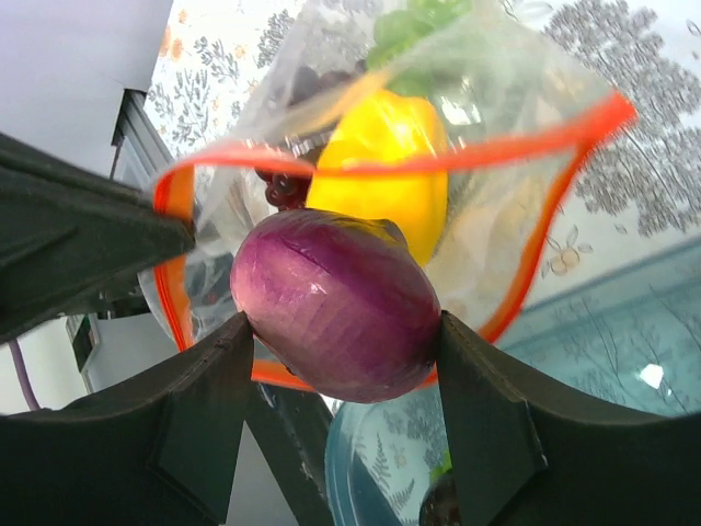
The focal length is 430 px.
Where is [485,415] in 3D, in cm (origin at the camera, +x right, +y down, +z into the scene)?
(2.9, 3.2, 9.3)

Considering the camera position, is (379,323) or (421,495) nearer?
(379,323)

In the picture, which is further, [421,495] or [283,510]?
[283,510]

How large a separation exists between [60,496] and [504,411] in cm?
7.2

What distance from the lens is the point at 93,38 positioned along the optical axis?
0.540 m

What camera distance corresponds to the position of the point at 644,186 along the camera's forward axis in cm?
21.1

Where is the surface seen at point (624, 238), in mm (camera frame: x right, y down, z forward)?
(140, -15, 218)

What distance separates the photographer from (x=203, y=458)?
0.306 feet

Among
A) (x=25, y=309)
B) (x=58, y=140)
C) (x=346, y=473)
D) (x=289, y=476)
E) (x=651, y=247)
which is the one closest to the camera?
(x=25, y=309)

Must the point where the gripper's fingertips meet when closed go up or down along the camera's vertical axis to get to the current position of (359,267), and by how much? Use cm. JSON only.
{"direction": "up", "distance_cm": 1.9}

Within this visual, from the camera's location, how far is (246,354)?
0.426 feet

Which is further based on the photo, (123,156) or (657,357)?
(123,156)

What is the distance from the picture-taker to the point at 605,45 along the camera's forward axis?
218 millimetres

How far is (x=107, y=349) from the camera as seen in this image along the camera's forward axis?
0.752 metres

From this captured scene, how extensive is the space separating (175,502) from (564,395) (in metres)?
0.075

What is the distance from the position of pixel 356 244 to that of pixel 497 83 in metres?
0.184

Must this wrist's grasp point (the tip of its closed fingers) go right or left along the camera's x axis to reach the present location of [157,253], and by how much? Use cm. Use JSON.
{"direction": "left", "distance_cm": 6.7}

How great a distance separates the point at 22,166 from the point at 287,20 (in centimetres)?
31.5

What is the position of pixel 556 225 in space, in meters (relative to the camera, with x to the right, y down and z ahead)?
(0.116, -0.024, 0.241)

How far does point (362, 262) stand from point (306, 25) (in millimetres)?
316

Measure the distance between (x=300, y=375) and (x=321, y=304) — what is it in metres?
0.029

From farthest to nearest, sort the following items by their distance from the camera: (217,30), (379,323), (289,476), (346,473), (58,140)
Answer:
(58,140) → (217,30) → (289,476) → (346,473) → (379,323)

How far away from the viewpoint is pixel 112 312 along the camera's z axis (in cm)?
39.1

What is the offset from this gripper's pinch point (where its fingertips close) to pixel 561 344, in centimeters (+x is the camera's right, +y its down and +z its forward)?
(12.0, 2.4, 9.3)

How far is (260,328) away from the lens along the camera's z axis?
0.131 m

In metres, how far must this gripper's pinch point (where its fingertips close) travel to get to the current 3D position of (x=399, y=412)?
0.199

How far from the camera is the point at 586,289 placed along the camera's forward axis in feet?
0.759
